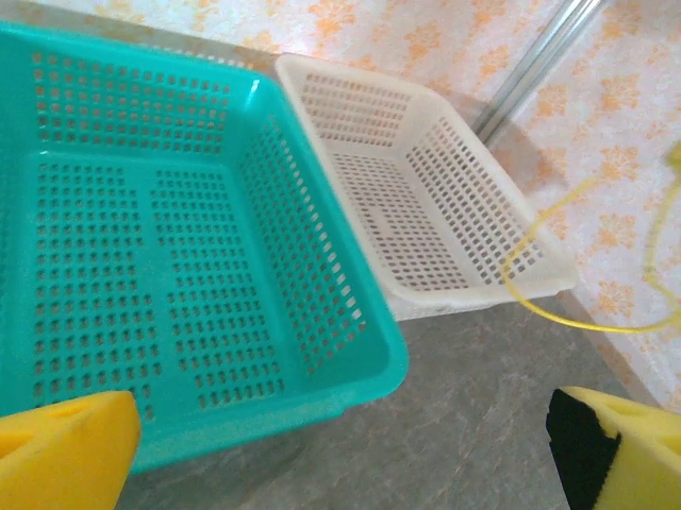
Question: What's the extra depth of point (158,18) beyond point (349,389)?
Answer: 16.6 cm

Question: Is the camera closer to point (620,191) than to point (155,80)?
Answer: no

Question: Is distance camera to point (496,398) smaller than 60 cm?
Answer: yes

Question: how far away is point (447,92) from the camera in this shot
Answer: 64.3 cm

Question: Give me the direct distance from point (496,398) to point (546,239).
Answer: 18.2 cm

